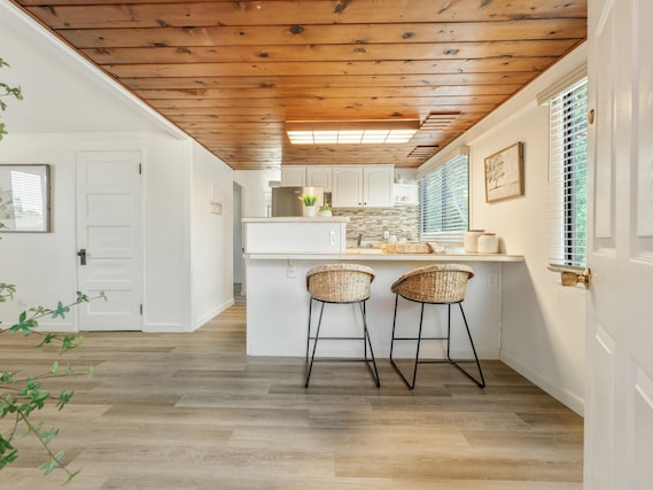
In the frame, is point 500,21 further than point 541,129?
No

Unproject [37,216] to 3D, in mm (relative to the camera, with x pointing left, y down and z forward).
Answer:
(3255, -322, 3908)

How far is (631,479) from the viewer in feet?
2.26

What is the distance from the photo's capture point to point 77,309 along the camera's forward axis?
12.8ft

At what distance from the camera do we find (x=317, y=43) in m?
2.02

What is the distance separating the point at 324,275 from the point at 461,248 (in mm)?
2182

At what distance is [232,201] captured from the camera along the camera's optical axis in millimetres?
5603

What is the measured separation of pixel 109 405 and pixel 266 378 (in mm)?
1036

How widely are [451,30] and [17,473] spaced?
9.95 ft

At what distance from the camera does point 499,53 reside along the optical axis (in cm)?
219

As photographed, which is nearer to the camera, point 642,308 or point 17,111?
point 642,308

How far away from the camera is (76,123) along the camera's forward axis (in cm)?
364

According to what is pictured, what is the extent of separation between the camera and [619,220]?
2.53 ft

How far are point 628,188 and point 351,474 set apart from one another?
154 cm

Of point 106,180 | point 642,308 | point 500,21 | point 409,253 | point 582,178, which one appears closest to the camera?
point 642,308

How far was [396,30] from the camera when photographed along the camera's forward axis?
1.92 metres

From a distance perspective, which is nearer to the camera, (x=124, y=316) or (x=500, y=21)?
(x=500, y=21)

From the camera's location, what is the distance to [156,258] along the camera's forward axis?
3.95 meters

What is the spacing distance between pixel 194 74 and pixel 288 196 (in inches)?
66.3

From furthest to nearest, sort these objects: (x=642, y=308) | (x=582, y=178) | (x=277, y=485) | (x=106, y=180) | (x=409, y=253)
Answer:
(x=106, y=180) > (x=409, y=253) > (x=582, y=178) > (x=277, y=485) > (x=642, y=308)

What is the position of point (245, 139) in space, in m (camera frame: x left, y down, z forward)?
(0.92, -1.18, 3.97)

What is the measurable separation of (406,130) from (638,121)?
8.71 ft

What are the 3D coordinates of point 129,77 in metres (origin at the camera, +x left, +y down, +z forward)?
(1.36, -1.16, 2.42)
